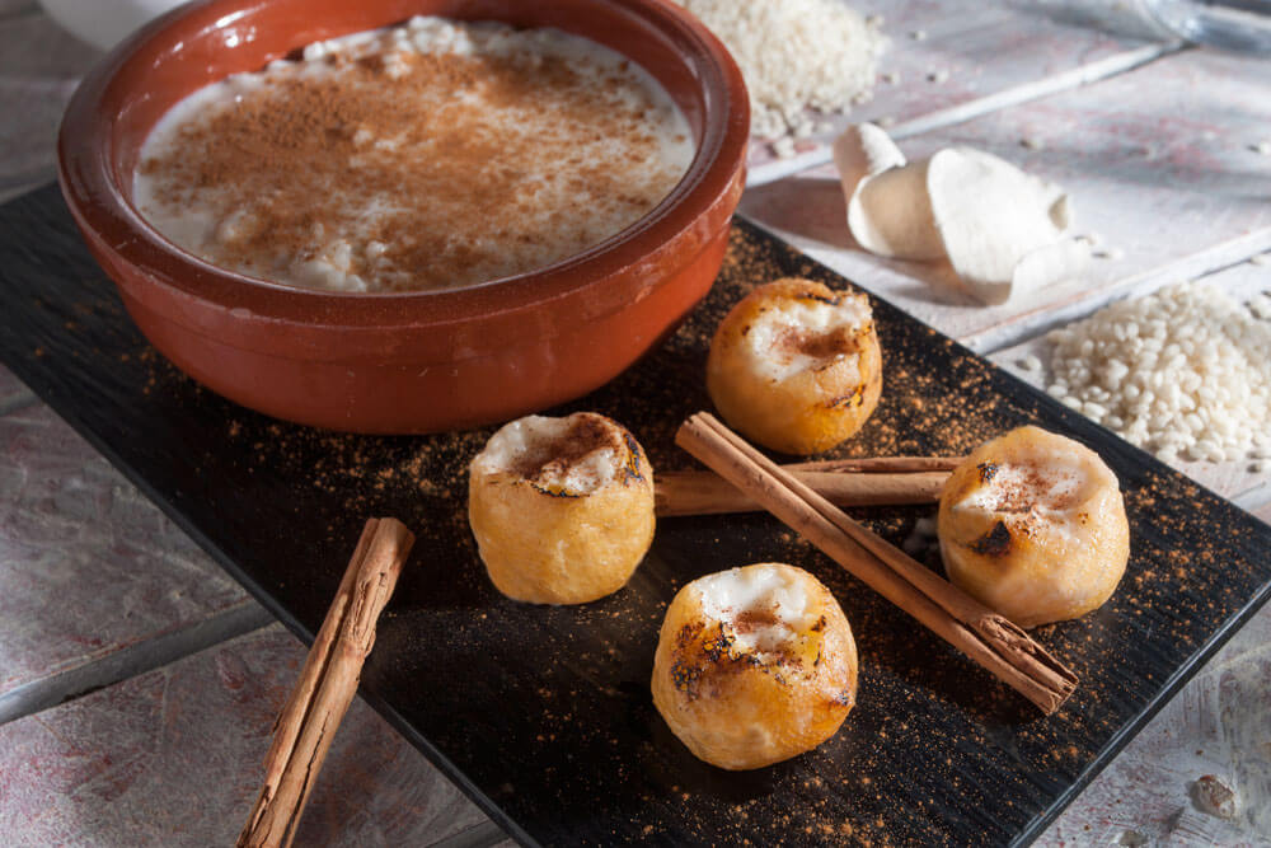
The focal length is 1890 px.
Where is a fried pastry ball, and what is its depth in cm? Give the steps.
Position in the image: (754, 666)
Edge pixels: (678, 735), (830, 595)
Span in pixels = √((830 − 678)² + (735 − 595)²) = 207 px
True span ≈ 3.4 cm
Distance = focal length × true span / span in pixels = 1890 × 3.4 / 207 = 31.0 cm
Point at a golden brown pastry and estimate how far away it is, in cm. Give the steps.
Position in the image: (1033, 528)
Edge pixels: (972, 451), (1097, 607)
Span in pixels = √((1097 − 972)² + (607 − 451)²) = 200 px
True span ≈ 3.4 cm
Distance = focal length × true span / span in pixels = 1890 × 3.4 / 200 = 32.1 cm
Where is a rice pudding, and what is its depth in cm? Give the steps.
Position in the image: (412, 159)
Edge pixels: (134, 186), (686, 132)
Span in pixels = √((686 − 134)² + (186 − 132)²) = 555 px
True span ≈ 11.4 cm
Distance = focal length × true span / span in pixels = 1890 × 11.4 / 555 = 38.8 cm
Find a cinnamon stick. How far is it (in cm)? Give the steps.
Position in the image: (885, 566)
Edge pixels: (686, 425), (1068, 696)
Span in pixels = √((1068 − 686)² + (696 − 425)²) = 468 px
True span ≈ 8.3 cm
Distance = focal length × true span / span in pixels = 1890 × 8.3 / 468 = 33.5 cm
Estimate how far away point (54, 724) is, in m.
0.342
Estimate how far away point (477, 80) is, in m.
0.413
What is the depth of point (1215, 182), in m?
0.477
